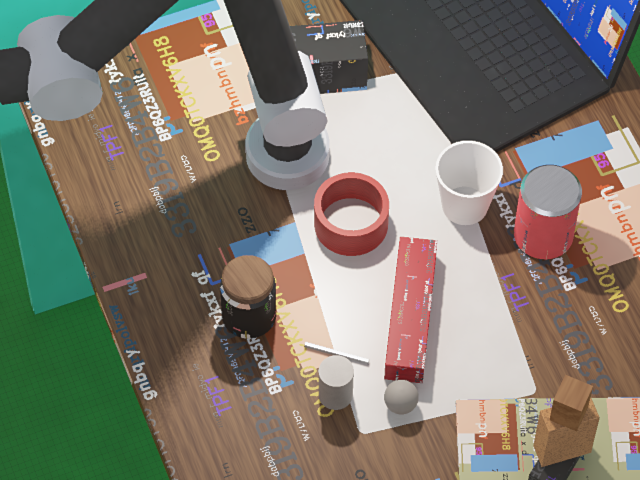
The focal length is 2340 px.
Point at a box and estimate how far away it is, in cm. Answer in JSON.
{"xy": [410, 310], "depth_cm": 281.0}
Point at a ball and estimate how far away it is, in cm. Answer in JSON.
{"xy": [401, 397], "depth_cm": 275.0}
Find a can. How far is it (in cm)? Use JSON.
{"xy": [547, 211], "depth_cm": 280.0}
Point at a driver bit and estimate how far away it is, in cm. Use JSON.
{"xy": [336, 353], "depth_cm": 281.6}
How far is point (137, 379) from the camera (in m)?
2.80
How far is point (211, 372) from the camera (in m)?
2.81
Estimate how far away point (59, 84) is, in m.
2.57
